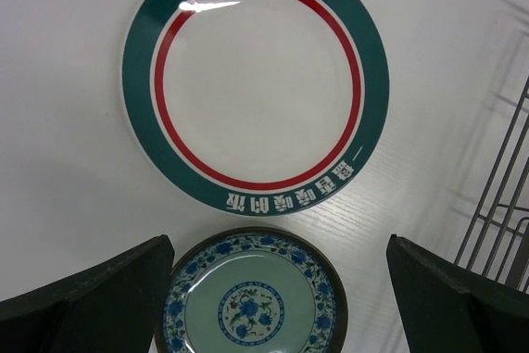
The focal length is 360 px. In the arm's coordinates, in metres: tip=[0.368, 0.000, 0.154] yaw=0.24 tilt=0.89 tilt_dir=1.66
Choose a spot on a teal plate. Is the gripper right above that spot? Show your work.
Teal plate: at (252, 330)
Spot straight below the gripper: (254, 222)
Gap right in the picture ≈ -0.002 m
Gap up in the picture ≈ -0.088 m
Picture right, in the arm's axes = (cos(yaw), sin(yaw)) = (cos(0.24), sin(0.24)) = (0.971, 0.238)
Picture up, in the arm's axes = (-sin(yaw), cos(yaw)) = (-0.238, 0.971)
Move = gap right × picture right + gap up × picture up = -0.002 × (0.971, 0.238) + (-0.088) × (-0.238, 0.971) = (0.019, -0.086) m
Target = tip + move = (0.368, 0.000) + (0.019, -0.086) = (0.387, -0.086) m
Distance to move = √(0.019² + (-0.086)²) = 0.088 m
Lined up (within 0.02 m)? 0.088 ≥ 0.02, so no
